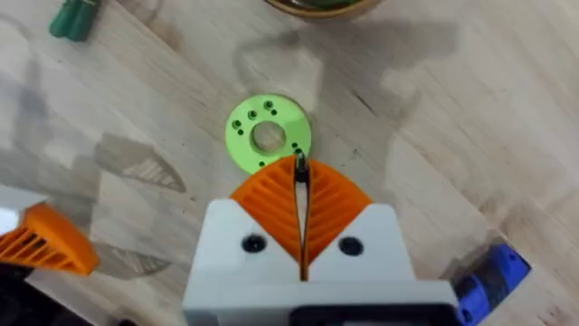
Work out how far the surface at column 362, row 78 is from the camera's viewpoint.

0.333 metres

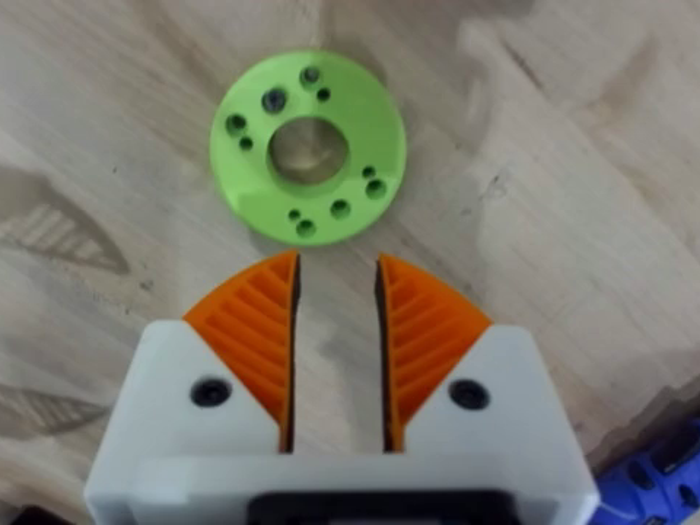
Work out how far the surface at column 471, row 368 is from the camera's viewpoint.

0.142 metres

